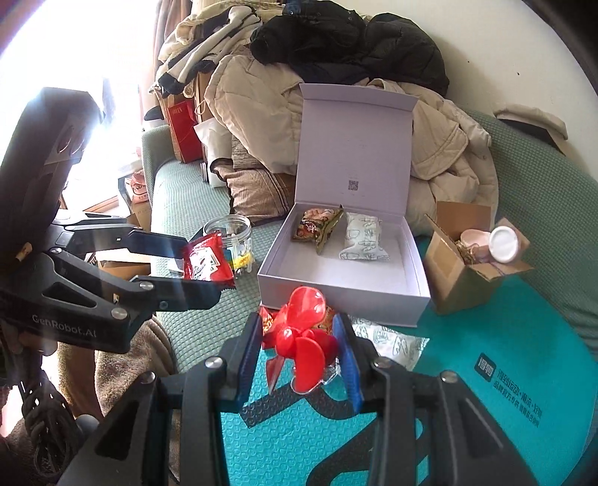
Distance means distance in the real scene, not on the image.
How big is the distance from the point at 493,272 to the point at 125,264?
898 millimetres

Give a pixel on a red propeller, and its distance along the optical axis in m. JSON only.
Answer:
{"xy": [304, 336], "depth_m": 0.092}

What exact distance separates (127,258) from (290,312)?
2.491ft

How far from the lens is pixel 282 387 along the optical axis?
22.6 centimetres

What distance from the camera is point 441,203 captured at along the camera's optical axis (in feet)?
0.933

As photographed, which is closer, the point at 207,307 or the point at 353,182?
the point at 207,307

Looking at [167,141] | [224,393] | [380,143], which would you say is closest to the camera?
[224,393]

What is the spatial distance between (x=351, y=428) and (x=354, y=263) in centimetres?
26.4

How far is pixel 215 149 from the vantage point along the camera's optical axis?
56.8 centimetres

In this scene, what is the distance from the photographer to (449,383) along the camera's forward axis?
5.9 centimetres

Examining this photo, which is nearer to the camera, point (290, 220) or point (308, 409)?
point (308, 409)

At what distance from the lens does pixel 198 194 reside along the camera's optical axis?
24.48 inches

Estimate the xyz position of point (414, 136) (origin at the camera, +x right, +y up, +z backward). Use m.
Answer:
(0.260, 0.270, -0.407)

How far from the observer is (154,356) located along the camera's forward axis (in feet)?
0.736

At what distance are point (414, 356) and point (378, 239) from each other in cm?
21.0

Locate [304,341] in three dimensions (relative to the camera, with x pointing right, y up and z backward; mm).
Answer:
(3, -33, -88)

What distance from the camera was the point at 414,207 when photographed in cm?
40.9

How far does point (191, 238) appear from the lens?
453mm
